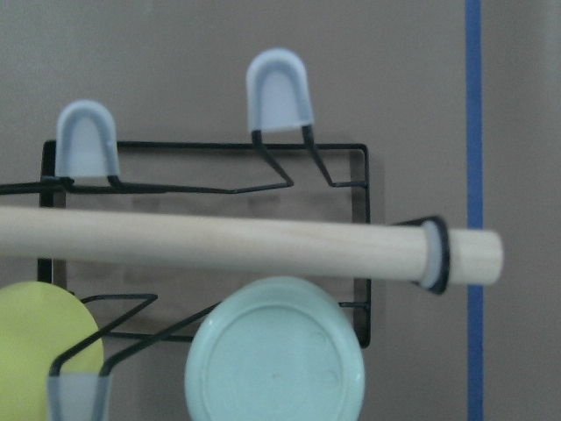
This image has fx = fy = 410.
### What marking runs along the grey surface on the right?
A straight blue stripe

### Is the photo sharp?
No, it looks rather soft and blurry.

### Order the surface at x=410, y=324 and the surface at x=25, y=238 by distance to the camera: which is closest?
the surface at x=25, y=238

### How far away from the viewer does the wooden dowel at x=227, y=241 sit?
111 mm

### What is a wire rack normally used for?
It is used to hold or organise items such as dishes.

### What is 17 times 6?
102

